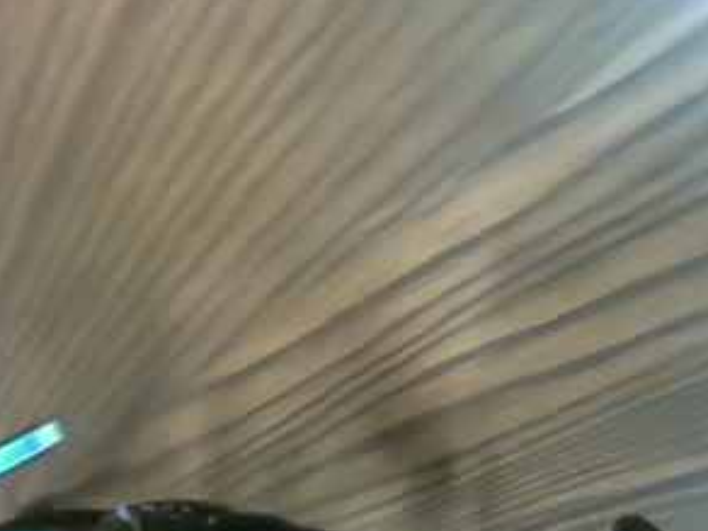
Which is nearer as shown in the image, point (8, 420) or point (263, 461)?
point (263, 461)

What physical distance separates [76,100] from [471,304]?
13.5cm

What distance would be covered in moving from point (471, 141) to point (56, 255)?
159 mm

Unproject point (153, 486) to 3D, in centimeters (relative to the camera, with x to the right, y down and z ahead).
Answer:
(-6.6, 7.3, 26.5)

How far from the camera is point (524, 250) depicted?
0.159 meters

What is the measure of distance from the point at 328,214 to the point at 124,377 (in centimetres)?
10.8

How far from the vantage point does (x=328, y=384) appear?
0.203 metres

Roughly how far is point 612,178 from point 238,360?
0.119 metres

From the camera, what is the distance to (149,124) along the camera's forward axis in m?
0.217

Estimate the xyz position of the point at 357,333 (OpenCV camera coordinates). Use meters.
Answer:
(0.001, 0.017, 0.192)

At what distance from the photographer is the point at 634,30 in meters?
0.135

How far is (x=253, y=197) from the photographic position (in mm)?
201

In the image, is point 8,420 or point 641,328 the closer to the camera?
point 641,328

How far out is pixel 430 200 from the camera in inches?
6.67

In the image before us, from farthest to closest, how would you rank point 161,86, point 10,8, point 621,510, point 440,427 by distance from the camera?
point 10,8
point 161,86
point 440,427
point 621,510

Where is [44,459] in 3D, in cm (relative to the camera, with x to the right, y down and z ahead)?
(-11.7, 7.4, 30.5)

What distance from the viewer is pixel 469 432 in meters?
0.180

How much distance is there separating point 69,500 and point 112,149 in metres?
0.148

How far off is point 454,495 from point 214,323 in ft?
0.269

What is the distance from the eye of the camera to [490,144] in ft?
0.516

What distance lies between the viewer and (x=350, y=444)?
0.671ft

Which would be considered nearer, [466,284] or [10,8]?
[466,284]

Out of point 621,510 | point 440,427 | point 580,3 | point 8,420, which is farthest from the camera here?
point 8,420
